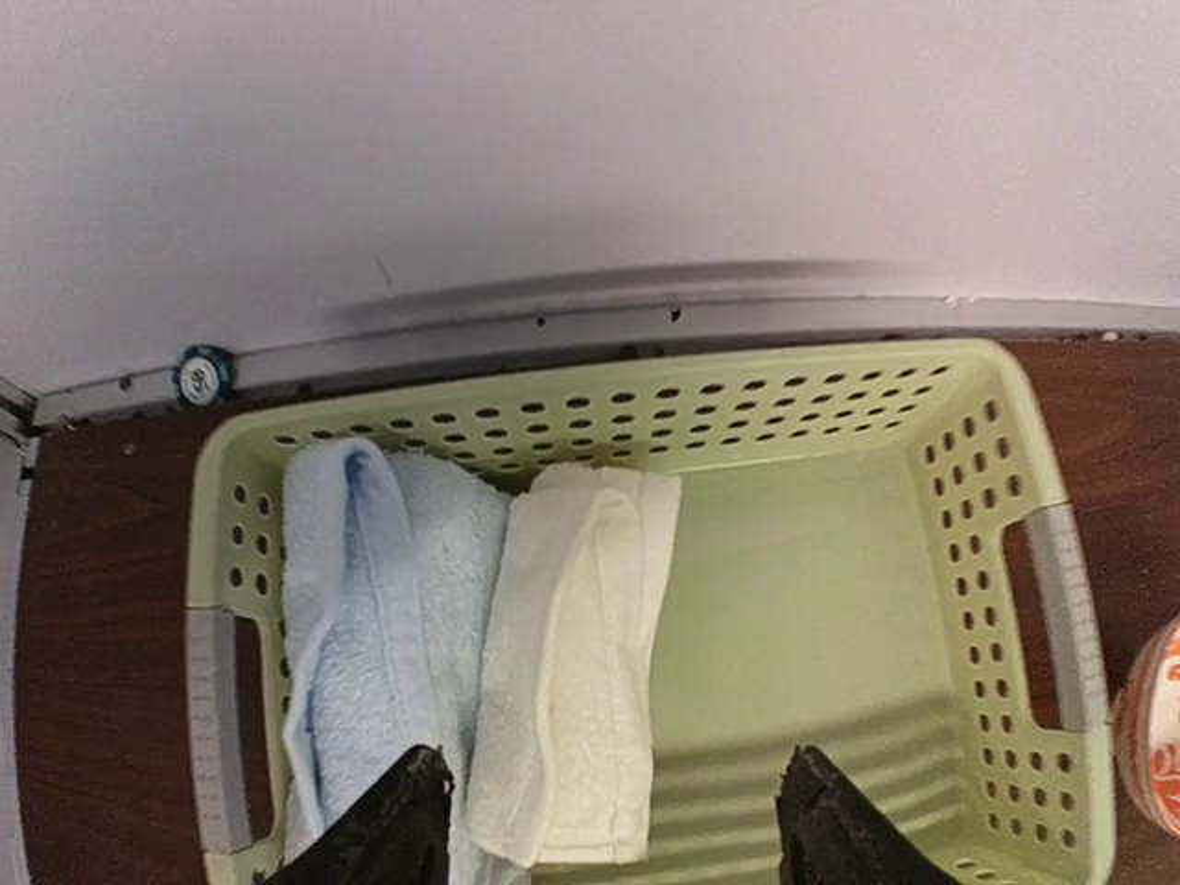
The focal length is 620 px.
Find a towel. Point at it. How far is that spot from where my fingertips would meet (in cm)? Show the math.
Where the fingertips would meet: pixel (612, 782), depth ≈ 9.3 cm
Towel: pixel (559, 788), depth ≈ 17.8 cm
Ahead = object depth - fingertip depth = 17.8 - 9.3 = 8.5 cm
Right of the fingertips ≈ -1.6 cm
Down from the fingertips ≈ 5.1 cm
Straight-line distance = sqrt(ahead^2 + right^2 + down^2) = sqrt(8.5^2 + (-1.6)^2 + 5.1^2) = 10.0 cm
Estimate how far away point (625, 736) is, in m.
0.186
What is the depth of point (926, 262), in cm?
28.4
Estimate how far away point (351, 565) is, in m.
0.183
